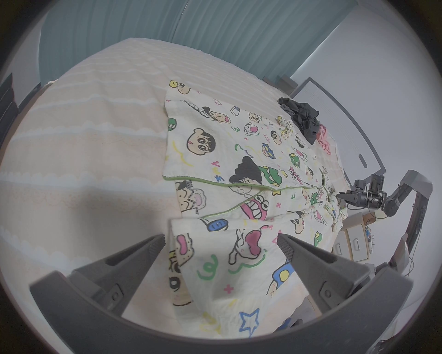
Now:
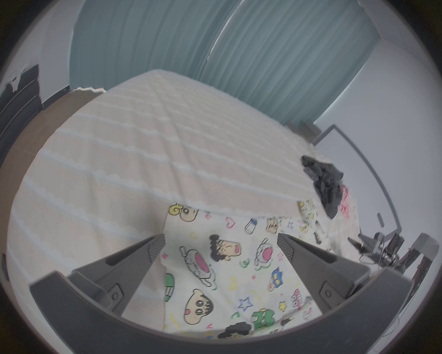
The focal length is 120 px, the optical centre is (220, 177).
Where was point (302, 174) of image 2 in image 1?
[279, 108]
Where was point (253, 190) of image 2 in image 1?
[237, 102]
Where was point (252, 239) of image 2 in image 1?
[243, 124]
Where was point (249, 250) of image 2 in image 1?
[243, 129]
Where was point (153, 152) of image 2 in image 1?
[149, 74]
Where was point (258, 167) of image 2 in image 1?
[238, 93]
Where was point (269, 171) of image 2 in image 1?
[249, 97]
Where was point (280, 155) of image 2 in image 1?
[258, 92]
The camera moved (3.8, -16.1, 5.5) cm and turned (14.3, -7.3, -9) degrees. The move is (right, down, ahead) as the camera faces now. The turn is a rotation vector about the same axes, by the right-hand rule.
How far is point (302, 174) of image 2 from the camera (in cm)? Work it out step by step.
Same point in image 1: (279, 108)
Lens distortion: too large to triangulate
Depth ≈ 55.6 cm
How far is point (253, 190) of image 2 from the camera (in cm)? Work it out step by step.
Same point in image 1: (237, 102)
Lens distortion: too large to triangulate
Depth ≈ 30.4 cm
